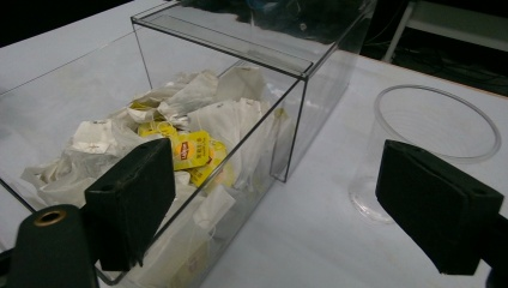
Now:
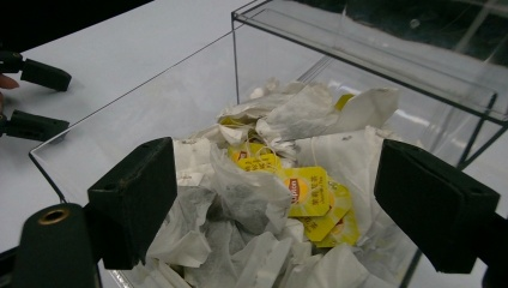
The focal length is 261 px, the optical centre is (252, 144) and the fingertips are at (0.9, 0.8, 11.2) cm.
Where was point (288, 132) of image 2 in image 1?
[182, 109]
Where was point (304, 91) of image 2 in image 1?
[198, 78]
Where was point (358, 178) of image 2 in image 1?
[230, 134]
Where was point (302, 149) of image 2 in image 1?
[191, 119]
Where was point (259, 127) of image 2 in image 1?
[160, 107]
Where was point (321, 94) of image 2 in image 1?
[210, 78]
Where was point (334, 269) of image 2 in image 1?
[211, 204]
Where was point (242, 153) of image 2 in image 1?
[148, 129]
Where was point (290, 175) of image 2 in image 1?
[182, 140]
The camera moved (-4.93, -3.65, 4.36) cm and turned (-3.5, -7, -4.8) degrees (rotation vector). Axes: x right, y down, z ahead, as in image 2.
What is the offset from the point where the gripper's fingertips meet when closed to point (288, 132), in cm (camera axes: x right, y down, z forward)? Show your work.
In image 1: (182, 109)
Lens distortion: small
Corrected for the turn = (182, 109) rotated by (3.5, 7, 4.8) degrees = (218, 89)
Shift in x = 218 - 288 = -70 px
Pixels from centre = 218 - 252 = -34 px
Depth = (focal length × move right - pixels from centre × move ahead) / shift = (261 × (-4.93) - (-34) × 4.36) / (-70) = (-1286.73 - (-148.24)) / (-70) = -1138.49 / (-70) = 16.3 cm
Right of the camera = (x - centre x) × depth / focal length = (288 - 252) × 16.3 / 261 = 2.2 cm
Down from the camera = (y - centre y) × depth / focal length = (132 - 144) × 16.3 / 261 = -0.7 cm
From the fingertips = (right, down, depth) - fingertips = (2.2, -0.7, 16.3) - (0.9, 0.8, 11.2) = (1.3, -1.5, 5.1) cm
Would the fingertips close on that exact spot? no
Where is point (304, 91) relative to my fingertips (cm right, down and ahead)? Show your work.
In image 1: (198, 78)
Lens distortion: small
Corrected for the turn = (198, 78) rotated by (3.5, 7, 4.8) degrees = (236, 59)
Shift in x = 236 - 304 = -68 px
Pixels from centre = 236 - 252 = -16 px
Depth = (focal length × move right - pixels from centre × move ahead) / shift = (261 × (-4.93) - (-16) × 4.36) / (-68) = (-1286.73 - (-69.76)) / (-68) = -1216.97 / (-68) = 17.9 cm
Right of the camera = (x - centre x) × depth / focal length = (304 - 252) × 17.9 / 261 = 3.6 cm
Down from the camera = (y - centre y) × depth / focal length = (91 - 144) × 17.9 / 261 = -3.6 cm
From the fingertips = (right, down, depth) - fingertips = (3.6, -3.6, 17.9) - (0.9, 0.8, 11.2) = (2.7, -4.4, 6.7) cm
Would the fingertips close on that exact spot? no
